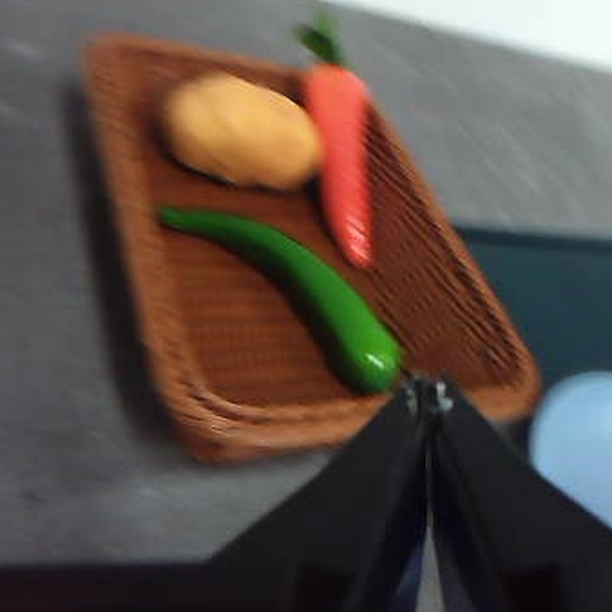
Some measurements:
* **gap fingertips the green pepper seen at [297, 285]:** 0.313 m
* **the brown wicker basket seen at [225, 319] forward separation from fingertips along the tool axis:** 0.267 m
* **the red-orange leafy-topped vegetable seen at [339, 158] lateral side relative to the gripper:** Left
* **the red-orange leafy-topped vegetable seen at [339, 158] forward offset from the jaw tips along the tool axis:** 0.386 m
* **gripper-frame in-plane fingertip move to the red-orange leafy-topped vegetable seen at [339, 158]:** Left: 0.056 m and down: 0.062 m
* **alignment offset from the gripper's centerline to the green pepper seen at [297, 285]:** Left: 0.070 m and down: 0.105 m
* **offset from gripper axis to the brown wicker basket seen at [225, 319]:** Left: 0.104 m and down: 0.116 m
